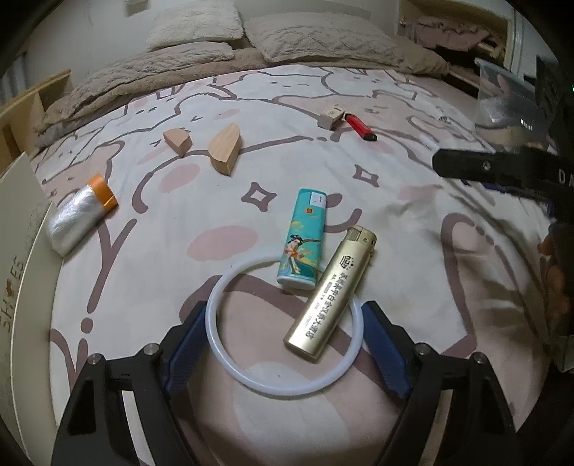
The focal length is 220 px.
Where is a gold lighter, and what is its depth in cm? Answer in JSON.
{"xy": [307, 335], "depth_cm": 9.8}
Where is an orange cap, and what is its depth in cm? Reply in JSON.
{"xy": [102, 191], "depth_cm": 15.3}
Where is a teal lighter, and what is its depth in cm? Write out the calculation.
Position in the image: (301, 251)
Opposite edges: (287, 235), (321, 241)
Apparent size = sqrt((321 - 287)^2 + (241 - 235)^2) = 35 px
Physical size: about 2.1 cm
Depth = focal length * physical size / apparent size = 220 * 2.1 / 35 = 13.2 cm
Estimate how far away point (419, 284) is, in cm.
11.8
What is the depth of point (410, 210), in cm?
15.8
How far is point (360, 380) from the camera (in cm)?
8.8
